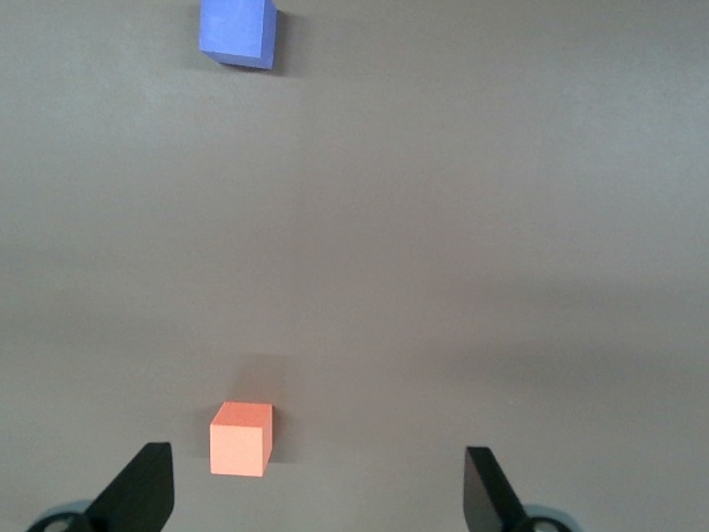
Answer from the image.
camera depth of the surface at (471,300): 0.58 meters
distance between the surface at (266,478) and the orange block at pixel (240,439): 0.11 meters
the surface at (86,394) camera depth: 0.62 meters
depth separation the purple block at pixel (235,23) to the orange block at pixel (240,439): 0.09 meters
the surface at (659,155) z distance from camera: 0.55 meters
the surface at (39,283) to the surface at (659,155) straight line: 0.73 meters
estimated depth of the surface at (308,55): 0.53 meters
